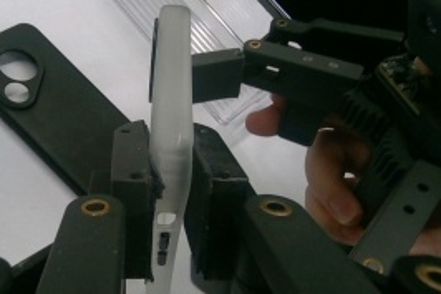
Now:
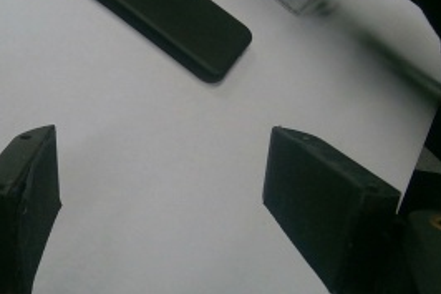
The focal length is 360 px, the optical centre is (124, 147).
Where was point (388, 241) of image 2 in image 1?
on the gripper
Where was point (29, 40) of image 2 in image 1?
out of view
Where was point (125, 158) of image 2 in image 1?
out of view
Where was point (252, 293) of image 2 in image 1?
out of view
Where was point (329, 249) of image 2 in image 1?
on the gripper
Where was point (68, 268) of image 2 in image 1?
out of view
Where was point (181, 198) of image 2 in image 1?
out of view
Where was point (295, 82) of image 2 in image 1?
hidden
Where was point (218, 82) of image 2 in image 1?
hidden
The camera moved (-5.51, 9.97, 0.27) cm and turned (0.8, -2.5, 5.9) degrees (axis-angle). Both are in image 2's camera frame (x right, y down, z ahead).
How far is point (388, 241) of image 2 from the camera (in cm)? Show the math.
In image 1: it moves with the camera, so can't triangulate
Depth by eye ≈ 7.2 cm
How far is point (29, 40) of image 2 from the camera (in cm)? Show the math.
In image 1: out of view, so can't triangulate
Depth by eye ≈ 21.6 cm
